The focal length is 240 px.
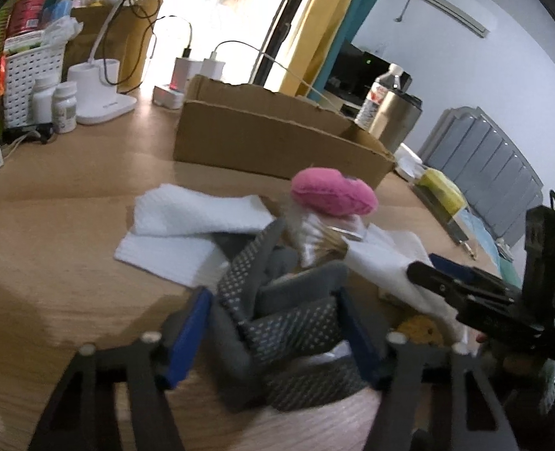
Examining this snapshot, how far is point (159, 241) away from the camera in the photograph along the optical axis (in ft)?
0.47

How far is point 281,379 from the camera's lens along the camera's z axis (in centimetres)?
9.0

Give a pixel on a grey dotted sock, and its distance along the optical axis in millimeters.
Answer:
[293, 329], 97 millimeters

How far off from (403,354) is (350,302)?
1.43 inches

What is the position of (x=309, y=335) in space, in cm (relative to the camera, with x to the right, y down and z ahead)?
(1.5, 4.9, 9.7)

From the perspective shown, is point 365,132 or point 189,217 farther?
point 365,132

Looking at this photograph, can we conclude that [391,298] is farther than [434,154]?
No

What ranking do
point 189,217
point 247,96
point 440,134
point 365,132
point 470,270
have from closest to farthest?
point 189,217 < point 470,270 < point 247,96 < point 365,132 < point 440,134

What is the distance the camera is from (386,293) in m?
0.19

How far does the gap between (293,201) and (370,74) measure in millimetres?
1944

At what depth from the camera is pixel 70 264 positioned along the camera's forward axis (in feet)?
0.34

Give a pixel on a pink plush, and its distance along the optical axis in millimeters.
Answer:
(331,193), 165 millimeters

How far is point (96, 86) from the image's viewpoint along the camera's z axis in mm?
205

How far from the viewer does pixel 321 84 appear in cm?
104.5

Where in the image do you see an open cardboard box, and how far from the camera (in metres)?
(273, 134), 0.211 metres

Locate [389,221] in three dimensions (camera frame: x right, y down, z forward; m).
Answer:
(0.151, -0.006, 0.291)

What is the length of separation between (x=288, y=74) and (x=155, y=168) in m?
0.94

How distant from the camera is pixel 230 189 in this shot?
216 millimetres

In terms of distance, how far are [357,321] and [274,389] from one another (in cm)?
4.9

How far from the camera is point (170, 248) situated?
0.476ft

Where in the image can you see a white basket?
(32, 80)
